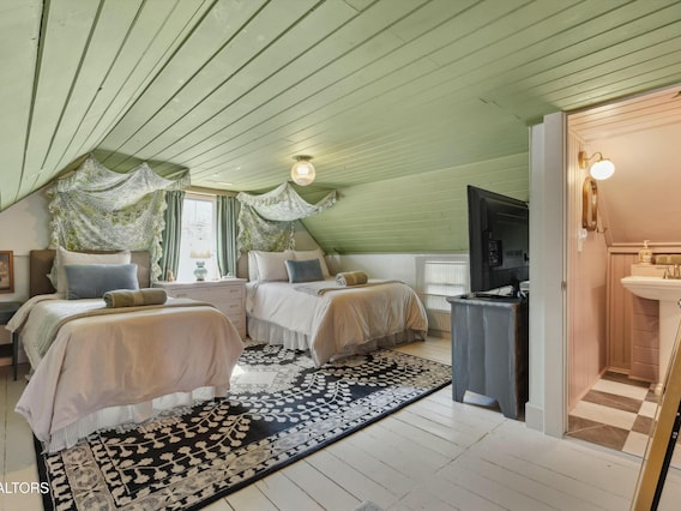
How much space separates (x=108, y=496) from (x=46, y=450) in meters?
0.64

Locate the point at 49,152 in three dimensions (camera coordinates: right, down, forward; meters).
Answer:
(-1.55, -0.55, 1.82)

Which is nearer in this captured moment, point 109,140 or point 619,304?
point 109,140

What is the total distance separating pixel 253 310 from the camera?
441 cm

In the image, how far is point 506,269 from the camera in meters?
2.61

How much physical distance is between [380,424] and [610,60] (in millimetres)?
2237

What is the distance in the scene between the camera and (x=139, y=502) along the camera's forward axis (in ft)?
4.95

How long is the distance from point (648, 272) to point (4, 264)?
5.68m

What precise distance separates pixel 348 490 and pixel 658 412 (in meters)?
1.23

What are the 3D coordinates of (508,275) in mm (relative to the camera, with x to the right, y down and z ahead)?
(1226, 145, 2649)

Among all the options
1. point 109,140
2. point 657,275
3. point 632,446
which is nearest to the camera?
point 632,446

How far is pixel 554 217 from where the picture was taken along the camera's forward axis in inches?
86.0

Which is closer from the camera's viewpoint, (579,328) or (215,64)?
(215,64)

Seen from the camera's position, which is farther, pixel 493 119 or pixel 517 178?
pixel 517 178

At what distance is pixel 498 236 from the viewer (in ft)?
8.16

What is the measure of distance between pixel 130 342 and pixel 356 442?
1481 millimetres

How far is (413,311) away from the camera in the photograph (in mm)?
4279

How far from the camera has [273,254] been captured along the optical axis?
16.1 ft

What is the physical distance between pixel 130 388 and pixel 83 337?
1.34 ft

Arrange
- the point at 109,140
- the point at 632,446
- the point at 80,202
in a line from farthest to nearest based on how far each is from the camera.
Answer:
the point at 80,202 → the point at 109,140 → the point at 632,446

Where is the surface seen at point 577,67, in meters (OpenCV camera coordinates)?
(1.07, -0.85, 1.66)

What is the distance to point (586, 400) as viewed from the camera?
274cm

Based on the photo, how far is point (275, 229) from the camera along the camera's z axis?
534 centimetres
